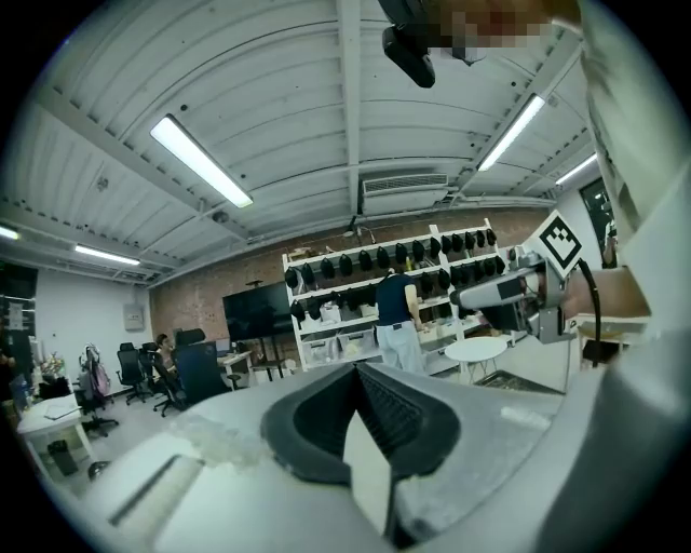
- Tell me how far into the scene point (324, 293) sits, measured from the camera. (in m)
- Roughly 1.877m from the viewpoint.
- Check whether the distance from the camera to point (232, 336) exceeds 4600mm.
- nope
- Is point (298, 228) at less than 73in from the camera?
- nope
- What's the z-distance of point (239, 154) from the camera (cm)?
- Approximately 115.7cm.
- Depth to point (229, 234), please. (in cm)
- 246.7cm from the camera.
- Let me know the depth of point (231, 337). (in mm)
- About 2050mm from the camera.
